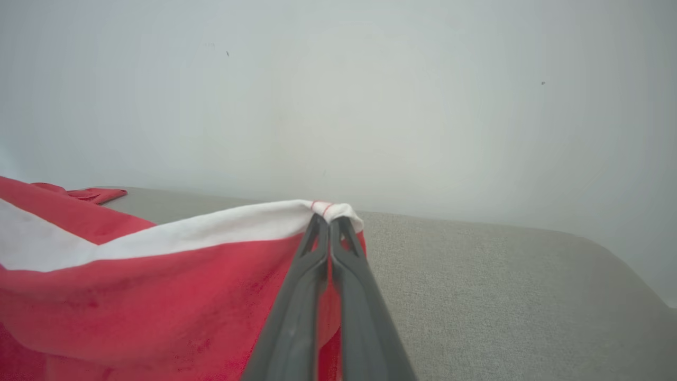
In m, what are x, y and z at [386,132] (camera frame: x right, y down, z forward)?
(0.096, -0.155, 0.506)

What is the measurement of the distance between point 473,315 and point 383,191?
0.345 meters

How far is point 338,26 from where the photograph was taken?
1.433 ft

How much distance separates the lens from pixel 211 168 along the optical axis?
2.080 ft

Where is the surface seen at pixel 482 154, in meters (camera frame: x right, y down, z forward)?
(0.276, -0.108, 0.487)

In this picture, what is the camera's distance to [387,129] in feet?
1.649

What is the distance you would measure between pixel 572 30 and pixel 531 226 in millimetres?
353

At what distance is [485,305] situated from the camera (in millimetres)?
271

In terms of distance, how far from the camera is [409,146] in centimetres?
51.0

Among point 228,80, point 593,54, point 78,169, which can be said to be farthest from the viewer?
point 78,169

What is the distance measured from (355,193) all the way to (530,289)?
37.0 centimetres

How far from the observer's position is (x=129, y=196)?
50.7 centimetres

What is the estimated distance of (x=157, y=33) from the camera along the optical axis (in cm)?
50.5

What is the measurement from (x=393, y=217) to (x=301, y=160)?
25.7 cm

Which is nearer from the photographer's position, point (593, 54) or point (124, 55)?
point (593, 54)

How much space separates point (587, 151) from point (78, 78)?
3.653ft

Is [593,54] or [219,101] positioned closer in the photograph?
[593,54]

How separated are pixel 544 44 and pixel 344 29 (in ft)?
1.060

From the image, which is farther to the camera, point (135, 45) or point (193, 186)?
point (193, 186)

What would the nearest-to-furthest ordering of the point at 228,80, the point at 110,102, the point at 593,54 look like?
the point at 593,54, the point at 228,80, the point at 110,102

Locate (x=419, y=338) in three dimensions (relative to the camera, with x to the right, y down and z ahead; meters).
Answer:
(0.077, 0.121, 0.240)

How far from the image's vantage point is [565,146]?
1.473ft

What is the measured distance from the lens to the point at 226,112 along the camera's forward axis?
557mm
